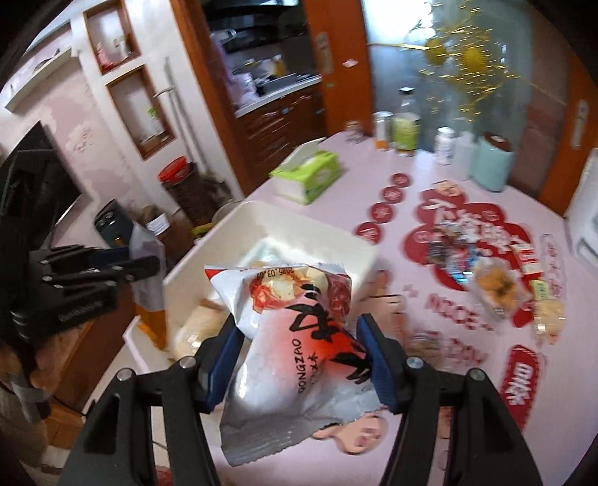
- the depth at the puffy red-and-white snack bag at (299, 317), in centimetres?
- 9 cm
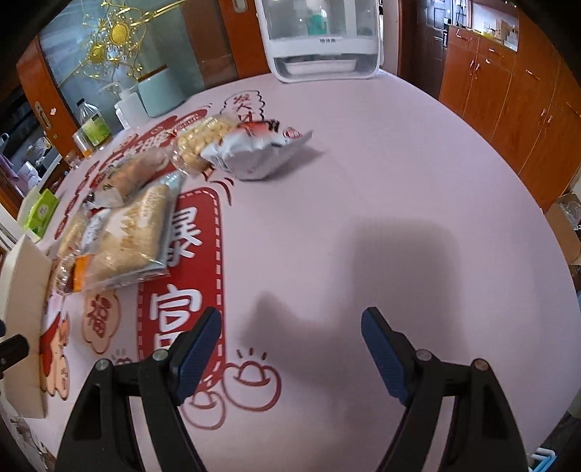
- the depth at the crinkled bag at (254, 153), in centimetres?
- 17 cm
